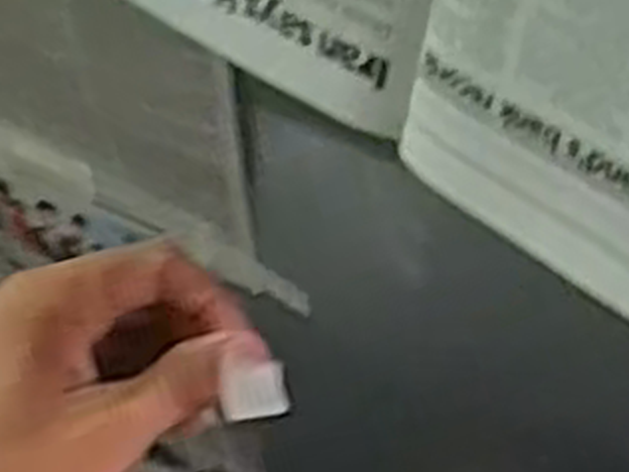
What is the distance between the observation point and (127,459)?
421 millimetres

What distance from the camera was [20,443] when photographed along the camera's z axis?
1.352 feet

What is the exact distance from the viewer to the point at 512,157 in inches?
16.05

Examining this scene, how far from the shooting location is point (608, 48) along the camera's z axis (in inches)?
14.38

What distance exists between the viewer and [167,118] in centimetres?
69.3

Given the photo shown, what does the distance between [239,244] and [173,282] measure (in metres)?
0.302

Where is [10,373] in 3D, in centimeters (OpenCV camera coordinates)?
(-9.8, 4.5, 42.1)

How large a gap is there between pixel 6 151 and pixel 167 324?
39.0 centimetres

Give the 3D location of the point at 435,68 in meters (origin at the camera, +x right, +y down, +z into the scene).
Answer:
(0.041, -0.057, 0.430)

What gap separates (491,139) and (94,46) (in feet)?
1.070

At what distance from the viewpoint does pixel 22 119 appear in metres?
0.783

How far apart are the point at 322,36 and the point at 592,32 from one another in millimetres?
130

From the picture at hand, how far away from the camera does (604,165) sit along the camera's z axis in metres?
0.375

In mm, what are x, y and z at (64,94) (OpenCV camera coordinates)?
(-142, -81, 738)

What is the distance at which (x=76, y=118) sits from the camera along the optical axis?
2.470 ft

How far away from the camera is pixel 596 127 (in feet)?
1.221
